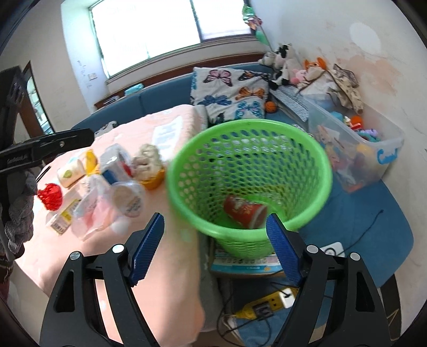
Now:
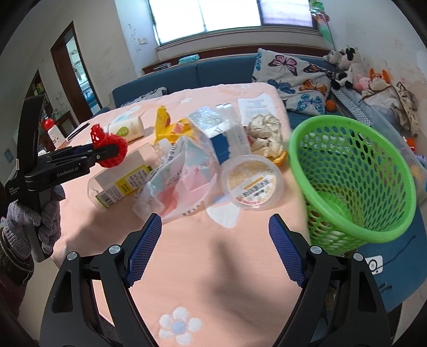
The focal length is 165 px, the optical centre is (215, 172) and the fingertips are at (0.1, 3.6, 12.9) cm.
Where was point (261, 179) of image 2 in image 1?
[136, 197]
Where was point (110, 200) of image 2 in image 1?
[61, 228]
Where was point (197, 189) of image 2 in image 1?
[105, 211]
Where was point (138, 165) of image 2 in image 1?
[73, 200]
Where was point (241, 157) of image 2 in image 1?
[116, 185]
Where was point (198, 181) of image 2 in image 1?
[105, 205]
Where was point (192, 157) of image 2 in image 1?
[100, 188]
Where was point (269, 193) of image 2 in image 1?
[142, 207]
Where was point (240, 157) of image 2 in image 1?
[116, 185]
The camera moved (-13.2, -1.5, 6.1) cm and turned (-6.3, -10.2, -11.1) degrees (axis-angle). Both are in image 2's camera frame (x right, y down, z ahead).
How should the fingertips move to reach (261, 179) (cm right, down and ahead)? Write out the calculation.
Same point in image 1: (136, 197)
Lens distortion: too large to triangulate
Estimated depth: about 18.1 cm
Right of the camera: about 5.2 cm
Down from the camera: about 0.8 cm
From the fingertips = (right, down, depth) - fingertips = (5.2, 0.8, 18.1) - (0.1, 3.6, 12.9) = (5.1, -2.8, 5.2) cm
Between the fingers? no
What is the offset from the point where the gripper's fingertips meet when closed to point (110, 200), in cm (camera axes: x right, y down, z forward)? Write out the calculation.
Same point in image 1: (61, 228)
Lens distortion: too large to triangulate
Estimated depth: about 22.0 cm
Right of the camera: about -16.5 cm
Down from the camera: about 4.6 cm
From the fingertips = (right, down, depth) - fingertips = (-16.5, 4.6, 22.0) - (0.1, 3.6, 12.9) = (-16.6, 1.0, 9.1) cm
Between the fingers? no
